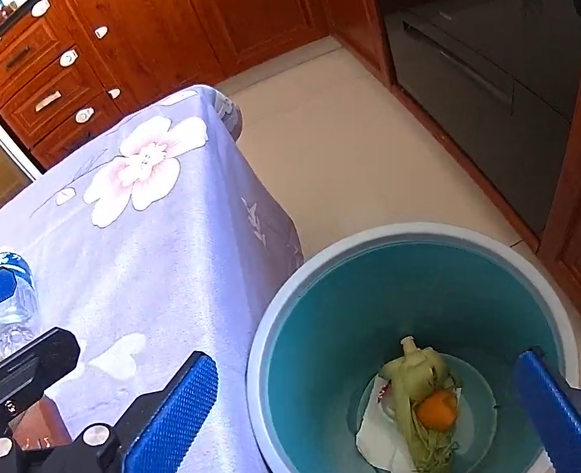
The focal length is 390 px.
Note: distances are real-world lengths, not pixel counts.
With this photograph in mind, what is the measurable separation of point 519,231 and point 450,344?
323 millimetres

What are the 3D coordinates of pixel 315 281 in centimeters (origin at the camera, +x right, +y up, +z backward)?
(2.0, -3.5, -30.6)

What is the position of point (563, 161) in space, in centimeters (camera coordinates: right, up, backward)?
(34.4, 10.2, -39.7)

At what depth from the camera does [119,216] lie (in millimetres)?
355

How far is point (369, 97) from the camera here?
1095mm

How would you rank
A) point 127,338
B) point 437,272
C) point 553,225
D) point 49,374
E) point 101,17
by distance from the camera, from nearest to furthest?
point 49,374
point 127,338
point 437,272
point 553,225
point 101,17

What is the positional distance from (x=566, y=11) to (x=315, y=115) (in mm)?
896

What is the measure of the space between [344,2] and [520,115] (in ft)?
2.409

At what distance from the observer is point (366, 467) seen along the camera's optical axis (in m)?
0.385

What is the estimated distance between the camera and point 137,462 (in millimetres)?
67

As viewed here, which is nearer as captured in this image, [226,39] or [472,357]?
[472,357]

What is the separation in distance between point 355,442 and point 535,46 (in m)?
0.526

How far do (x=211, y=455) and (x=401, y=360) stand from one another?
277mm

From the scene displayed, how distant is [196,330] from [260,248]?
0.709 feet

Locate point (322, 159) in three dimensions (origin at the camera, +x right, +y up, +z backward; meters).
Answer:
(0.081, 0.205, -1.011)

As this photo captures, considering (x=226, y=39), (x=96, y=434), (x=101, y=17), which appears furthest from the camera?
(x=226, y=39)

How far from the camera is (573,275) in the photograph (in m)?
0.474

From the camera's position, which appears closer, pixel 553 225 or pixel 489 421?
pixel 489 421

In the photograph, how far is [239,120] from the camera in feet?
1.989

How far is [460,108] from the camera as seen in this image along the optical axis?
644 mm

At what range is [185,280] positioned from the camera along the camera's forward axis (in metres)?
0.274

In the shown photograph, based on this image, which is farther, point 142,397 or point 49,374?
point 49,374

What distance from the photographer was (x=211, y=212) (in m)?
0.325
